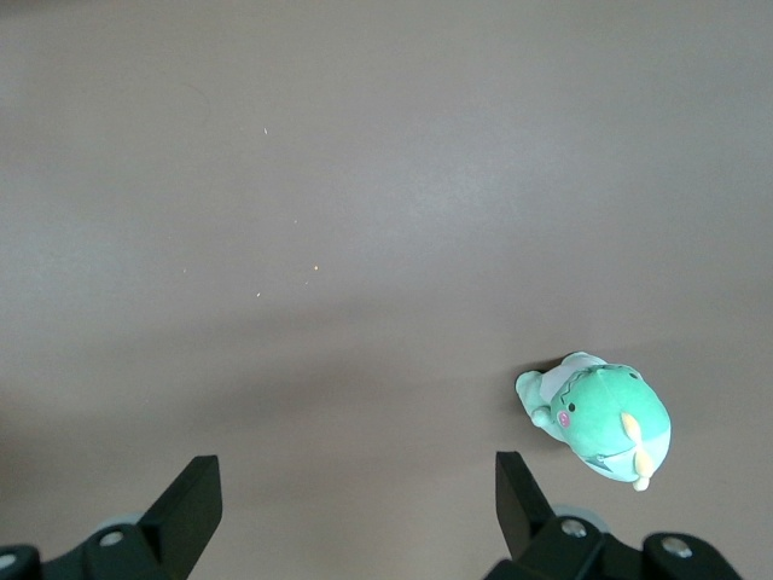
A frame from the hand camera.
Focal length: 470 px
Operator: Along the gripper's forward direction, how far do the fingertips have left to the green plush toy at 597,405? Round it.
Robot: 0.26 m
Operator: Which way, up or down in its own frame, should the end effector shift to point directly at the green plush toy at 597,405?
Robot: down
